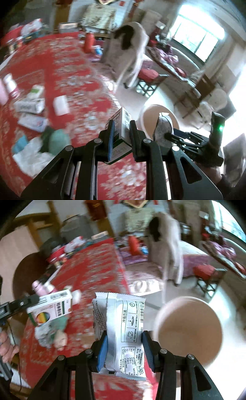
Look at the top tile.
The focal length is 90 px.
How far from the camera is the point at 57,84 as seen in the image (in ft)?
1.064

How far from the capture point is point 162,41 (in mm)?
2424

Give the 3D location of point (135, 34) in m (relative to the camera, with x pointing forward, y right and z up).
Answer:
(0.612, 0.106, 0.526)

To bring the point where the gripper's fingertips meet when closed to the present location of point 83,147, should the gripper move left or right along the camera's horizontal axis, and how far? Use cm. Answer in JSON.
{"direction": "left", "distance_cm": 3.3}

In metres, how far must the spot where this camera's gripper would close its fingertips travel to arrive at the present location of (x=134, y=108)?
1.274

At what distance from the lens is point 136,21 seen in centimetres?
249.5

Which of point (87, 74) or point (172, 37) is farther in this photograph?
point (172, 37)

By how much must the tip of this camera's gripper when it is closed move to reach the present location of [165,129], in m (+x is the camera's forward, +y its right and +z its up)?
(0.076, 0.107, -0.035)

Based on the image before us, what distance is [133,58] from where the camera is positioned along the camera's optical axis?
68.2cm

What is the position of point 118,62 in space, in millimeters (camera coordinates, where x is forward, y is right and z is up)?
(857, -32, 365)

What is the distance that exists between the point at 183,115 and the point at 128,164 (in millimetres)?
1937

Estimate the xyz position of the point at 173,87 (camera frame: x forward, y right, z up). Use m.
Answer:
(2.036, 1.246, 0.324)

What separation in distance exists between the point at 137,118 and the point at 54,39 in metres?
1.320

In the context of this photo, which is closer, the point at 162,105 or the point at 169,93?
the point at 162,105

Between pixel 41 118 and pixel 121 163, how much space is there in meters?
0.275

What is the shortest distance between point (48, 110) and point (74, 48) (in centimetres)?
51.4

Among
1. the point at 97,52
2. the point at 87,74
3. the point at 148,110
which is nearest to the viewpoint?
the point at 87,74

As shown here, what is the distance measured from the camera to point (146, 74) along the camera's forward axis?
142.5 cm

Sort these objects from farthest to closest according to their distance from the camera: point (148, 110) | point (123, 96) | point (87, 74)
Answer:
point (123, 96) > point (148, 110) > point (87, 74)

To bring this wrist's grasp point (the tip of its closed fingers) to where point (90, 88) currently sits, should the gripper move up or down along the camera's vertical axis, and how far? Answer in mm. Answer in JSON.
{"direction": "up", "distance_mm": 85}

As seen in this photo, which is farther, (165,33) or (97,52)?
(165,33)

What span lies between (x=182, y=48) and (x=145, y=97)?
2.488 meters

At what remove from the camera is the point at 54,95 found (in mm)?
293

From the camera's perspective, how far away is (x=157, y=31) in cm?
239.0

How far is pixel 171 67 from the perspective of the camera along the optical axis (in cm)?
208.6

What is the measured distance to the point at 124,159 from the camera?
0.785 ft

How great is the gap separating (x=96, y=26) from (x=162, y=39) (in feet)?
7.062
